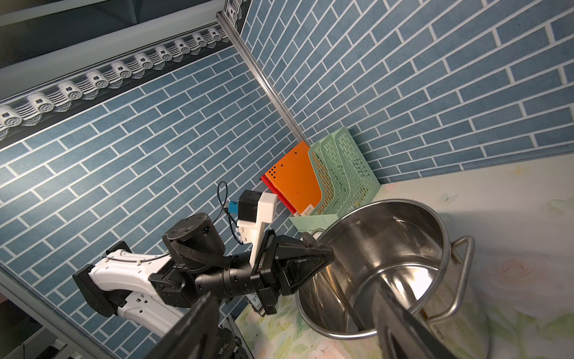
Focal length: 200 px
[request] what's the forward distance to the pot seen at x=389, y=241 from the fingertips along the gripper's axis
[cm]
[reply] 29.3
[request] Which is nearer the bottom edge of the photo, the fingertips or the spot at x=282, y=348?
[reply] the spot at x=282, y=348
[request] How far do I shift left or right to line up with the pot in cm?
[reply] right: 22.0
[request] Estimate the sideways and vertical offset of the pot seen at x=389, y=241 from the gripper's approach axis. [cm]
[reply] right: 22.0 and down: 21.7
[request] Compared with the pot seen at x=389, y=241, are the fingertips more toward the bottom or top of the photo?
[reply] bottom
